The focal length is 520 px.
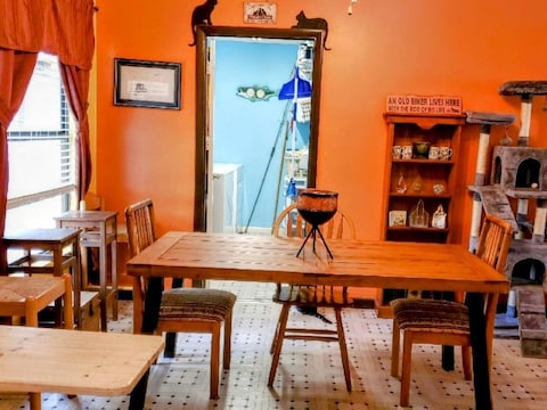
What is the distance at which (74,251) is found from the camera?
9.89ft

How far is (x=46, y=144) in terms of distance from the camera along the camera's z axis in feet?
10.9

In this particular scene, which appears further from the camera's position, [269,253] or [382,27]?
[382,27]

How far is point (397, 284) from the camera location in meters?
2.17

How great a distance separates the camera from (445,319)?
8.16 feet

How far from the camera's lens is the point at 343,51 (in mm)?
3689

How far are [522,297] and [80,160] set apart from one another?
2.96 metres

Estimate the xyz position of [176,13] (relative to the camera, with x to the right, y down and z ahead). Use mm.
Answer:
(-674, -1335, 3699)

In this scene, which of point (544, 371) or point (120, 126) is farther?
point (120, 126)

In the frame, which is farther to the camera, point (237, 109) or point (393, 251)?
point (237, 109)

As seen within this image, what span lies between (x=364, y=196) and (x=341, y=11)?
132cm

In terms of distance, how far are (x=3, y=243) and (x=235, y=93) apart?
3.74 metres

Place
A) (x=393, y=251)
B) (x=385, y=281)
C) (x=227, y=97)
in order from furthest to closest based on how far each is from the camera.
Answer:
(x=227, y=97) → (x=393, y=251) → (x=385, y=281)

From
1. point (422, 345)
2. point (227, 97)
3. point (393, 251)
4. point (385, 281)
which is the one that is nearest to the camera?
point (385, 281)

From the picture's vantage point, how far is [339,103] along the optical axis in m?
3.74

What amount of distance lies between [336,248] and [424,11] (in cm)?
199

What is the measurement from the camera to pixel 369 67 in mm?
3698

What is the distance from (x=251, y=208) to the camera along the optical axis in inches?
246

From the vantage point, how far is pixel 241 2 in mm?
3678

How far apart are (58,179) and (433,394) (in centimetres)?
263

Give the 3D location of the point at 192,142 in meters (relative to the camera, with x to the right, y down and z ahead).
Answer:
(-0.59, -0.45, 3.84)

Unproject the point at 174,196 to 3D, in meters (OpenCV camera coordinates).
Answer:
(-0.72, -0.06, 3.91)

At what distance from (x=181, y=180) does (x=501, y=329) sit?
8.08ft
